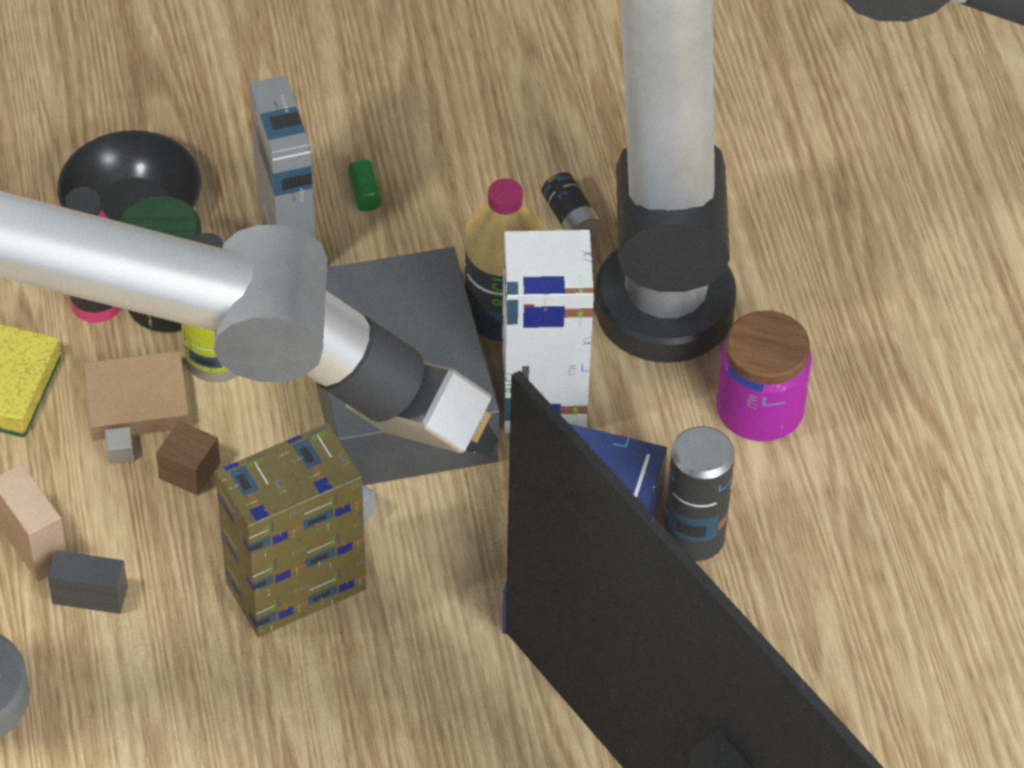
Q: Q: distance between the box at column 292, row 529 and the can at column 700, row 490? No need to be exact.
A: 1 foot
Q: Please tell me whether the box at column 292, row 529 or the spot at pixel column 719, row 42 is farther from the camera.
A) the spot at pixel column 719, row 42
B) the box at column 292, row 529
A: A
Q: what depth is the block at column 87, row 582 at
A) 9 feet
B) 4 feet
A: A
